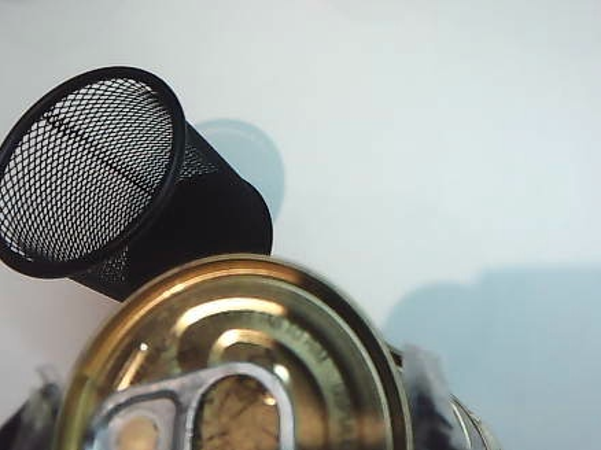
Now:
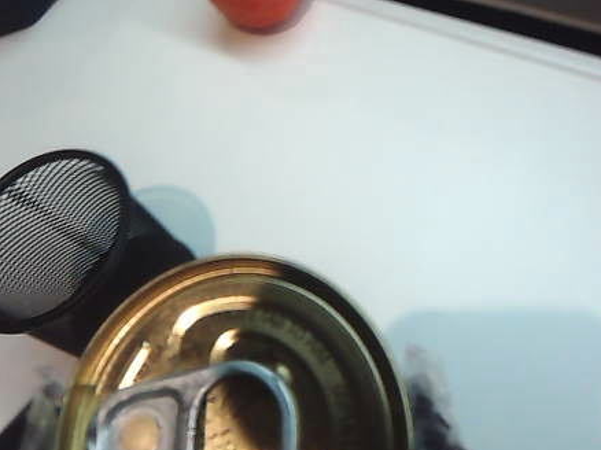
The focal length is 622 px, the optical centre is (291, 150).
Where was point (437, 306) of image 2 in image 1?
[555, 253]
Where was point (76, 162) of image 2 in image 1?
[122, 82]
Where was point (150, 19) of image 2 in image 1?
out of view
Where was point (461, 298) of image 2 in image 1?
[587, 243]
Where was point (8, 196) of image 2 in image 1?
[47, 124]
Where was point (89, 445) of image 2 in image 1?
moved
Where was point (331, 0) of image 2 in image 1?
out of view
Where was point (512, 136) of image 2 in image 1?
out of view
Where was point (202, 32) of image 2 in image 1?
out of view
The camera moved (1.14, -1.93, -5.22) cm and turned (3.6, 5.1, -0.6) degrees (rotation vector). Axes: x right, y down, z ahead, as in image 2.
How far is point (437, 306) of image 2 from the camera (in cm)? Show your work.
Match in image 1: (555, 253)
Lens distortion: small
Corrected for the turn = (555, 253) rotated by (-3.6, -5.1, 0.6) degrees = (493, 292)
Shift in x = 493 - 437 = 56 px
Pixels from centre = 493 - 291 = 202 px
Depth = (focal length * move right - pixels from centre * move ahead) / shift = (622 * 1.14 - 202 * (-5.22)) / 56 = (709.08 - (-1054.44)) / 56 = 1763.52 / 56 = 31.5 cm
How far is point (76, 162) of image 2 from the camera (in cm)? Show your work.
Match in image 1: (122, 82)
Lens distortion: small
Corrected for the turn = (122, 82) rotated by (-3.6, -5.1, 0.6) degrees = (62, 118)
Shift in y = 118 - 162 = -44 px
Pixels from centre = 118 - 150 = -32 px
Depth = (focal length * move down - pixels from centre * move ahead) / shift = (622 * (-1.93) - (-32) * (-5.22)) / (-44) = (-1200.46 - 167.04) / (-44) = -1367.5 / (-44) = 31.1 cm
